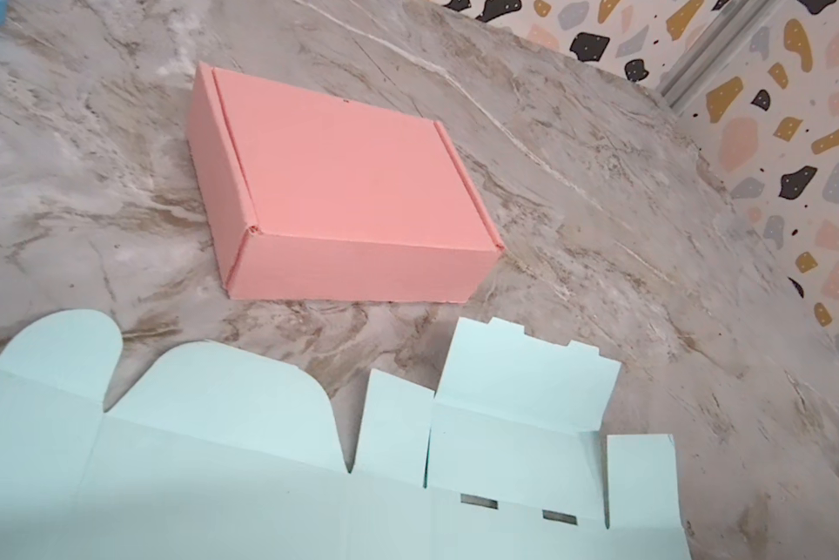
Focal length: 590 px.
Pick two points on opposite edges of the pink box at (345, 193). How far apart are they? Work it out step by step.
Real size: about 11.0 cm
Edges: (343, 299), (347, 99)
Apparent size = sqrt((347 - 343)^2 + (299 - 99)^2) = 200 px
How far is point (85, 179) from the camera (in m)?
0.273
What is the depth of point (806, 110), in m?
0.701
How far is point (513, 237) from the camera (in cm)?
42.2
